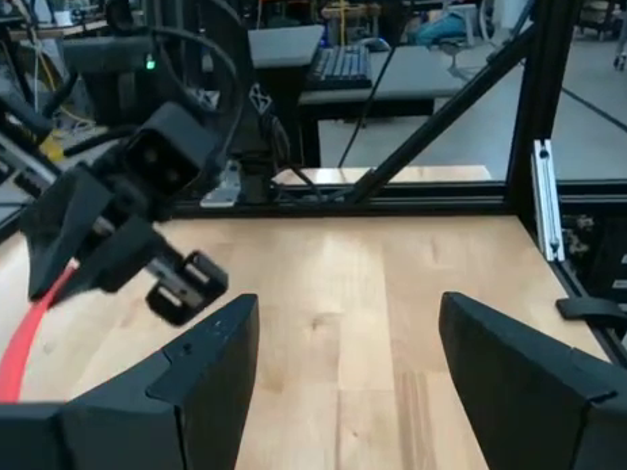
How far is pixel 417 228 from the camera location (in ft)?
1.945

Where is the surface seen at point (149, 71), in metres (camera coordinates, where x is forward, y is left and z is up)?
(0.313, 0.118, 0.118)

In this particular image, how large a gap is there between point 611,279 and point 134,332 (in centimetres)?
63.5

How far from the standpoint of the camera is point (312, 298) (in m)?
0.475

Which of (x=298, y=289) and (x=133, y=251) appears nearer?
(x=133, y=251)

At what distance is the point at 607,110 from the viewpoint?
3.745m

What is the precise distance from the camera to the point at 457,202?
0.610 metres

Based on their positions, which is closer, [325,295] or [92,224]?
[92,224]

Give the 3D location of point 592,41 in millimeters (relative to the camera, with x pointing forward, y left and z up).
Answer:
(5652, -3564, 2476)

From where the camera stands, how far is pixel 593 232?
61.1cm

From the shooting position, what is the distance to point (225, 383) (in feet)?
0.269

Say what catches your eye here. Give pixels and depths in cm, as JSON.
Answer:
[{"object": "table", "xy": [350, 333], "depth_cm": 42.6}]

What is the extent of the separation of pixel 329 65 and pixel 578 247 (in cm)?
73.6

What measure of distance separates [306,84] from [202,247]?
55.8cm

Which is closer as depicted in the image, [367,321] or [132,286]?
[367,321]

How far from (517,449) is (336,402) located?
302mm

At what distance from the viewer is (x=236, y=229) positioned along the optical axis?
24.32 inches

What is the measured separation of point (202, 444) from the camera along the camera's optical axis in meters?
0.071
